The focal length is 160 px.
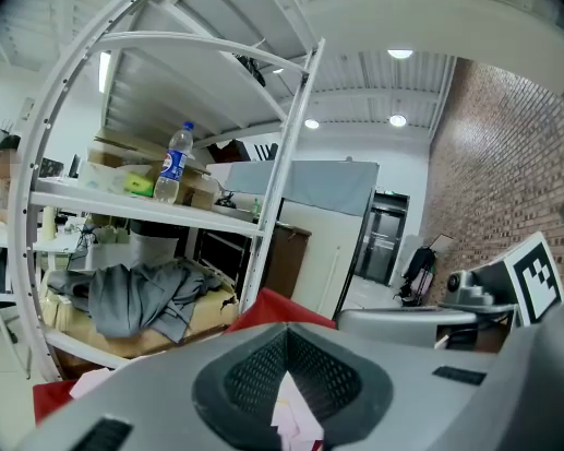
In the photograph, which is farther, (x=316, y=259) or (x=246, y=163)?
(x=246, y=163)

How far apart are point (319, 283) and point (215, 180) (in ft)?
4.35

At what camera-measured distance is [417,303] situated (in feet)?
9.86

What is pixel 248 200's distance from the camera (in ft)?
7.26

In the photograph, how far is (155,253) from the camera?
2.158 ft

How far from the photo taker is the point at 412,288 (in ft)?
10.42

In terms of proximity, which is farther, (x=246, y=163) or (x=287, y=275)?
(x=246, y=163)

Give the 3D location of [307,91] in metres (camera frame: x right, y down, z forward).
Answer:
(0.088, -0.513, 0.531)

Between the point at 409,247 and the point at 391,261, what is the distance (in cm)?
84.1

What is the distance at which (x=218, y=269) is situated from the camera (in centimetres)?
155.7

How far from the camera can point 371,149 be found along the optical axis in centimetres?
586.0

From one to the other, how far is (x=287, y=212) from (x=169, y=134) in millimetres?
1334

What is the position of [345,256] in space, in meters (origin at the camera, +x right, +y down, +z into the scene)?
(0.593, 0.283, 1.455)

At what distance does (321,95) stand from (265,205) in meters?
7.45

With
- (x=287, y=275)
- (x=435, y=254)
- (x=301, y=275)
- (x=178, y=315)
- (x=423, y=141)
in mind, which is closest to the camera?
(x=178, y=315)

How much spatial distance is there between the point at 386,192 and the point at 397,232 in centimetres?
153.0

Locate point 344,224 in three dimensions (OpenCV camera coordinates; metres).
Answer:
(0.588, -0.015, 1.493)

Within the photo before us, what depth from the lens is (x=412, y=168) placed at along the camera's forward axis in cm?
507.4

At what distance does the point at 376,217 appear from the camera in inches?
226.66

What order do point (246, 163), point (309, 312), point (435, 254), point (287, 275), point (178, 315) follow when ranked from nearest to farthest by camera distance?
point (178, 315) < point (309, 312) < point (287, 275) < point (246, 163) < point (435, 254)

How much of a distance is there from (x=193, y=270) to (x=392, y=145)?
7661mm

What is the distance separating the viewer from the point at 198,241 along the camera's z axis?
1898 mm

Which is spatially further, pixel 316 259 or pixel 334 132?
pixel 334 132
